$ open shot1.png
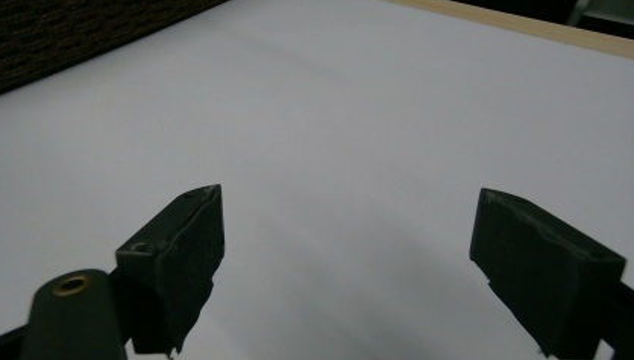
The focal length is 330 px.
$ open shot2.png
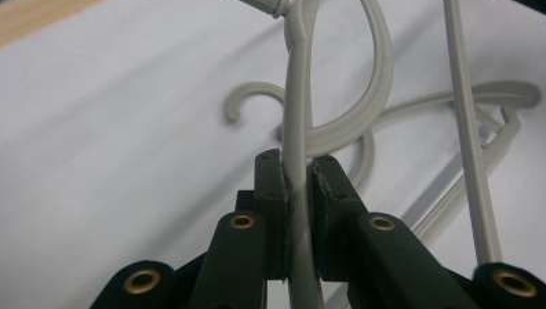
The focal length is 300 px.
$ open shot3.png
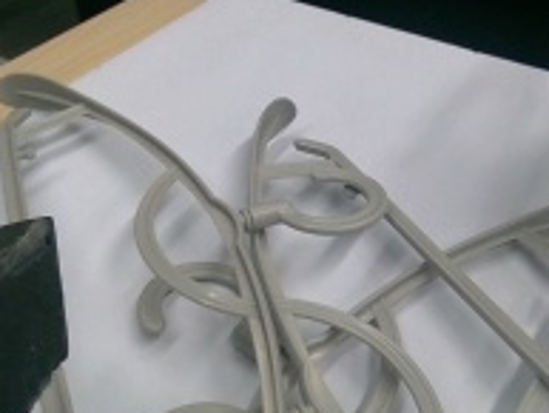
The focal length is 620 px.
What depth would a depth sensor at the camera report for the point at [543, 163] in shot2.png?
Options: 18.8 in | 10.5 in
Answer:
10.5 in
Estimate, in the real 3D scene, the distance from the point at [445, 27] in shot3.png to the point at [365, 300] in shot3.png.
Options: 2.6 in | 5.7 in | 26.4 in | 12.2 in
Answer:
26.4 in
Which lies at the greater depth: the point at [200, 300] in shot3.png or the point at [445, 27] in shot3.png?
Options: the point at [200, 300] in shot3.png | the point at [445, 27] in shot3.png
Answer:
the point at [445, 27] in shot3.png
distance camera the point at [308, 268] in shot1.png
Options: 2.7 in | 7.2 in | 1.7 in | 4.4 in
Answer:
7.2 in
